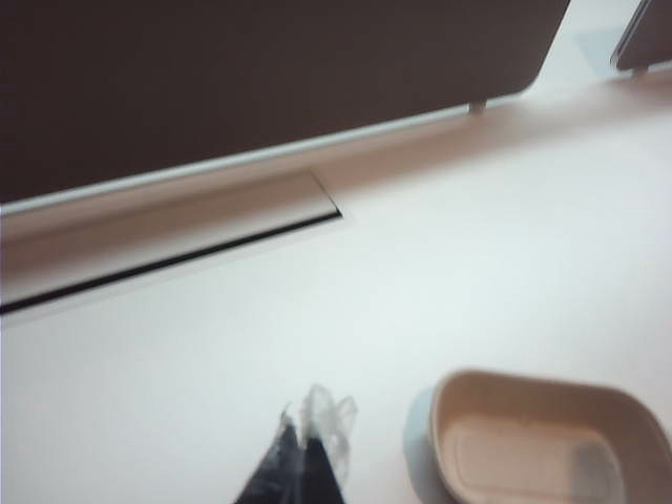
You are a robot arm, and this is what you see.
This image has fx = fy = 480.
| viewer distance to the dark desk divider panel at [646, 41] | 848 mm. |
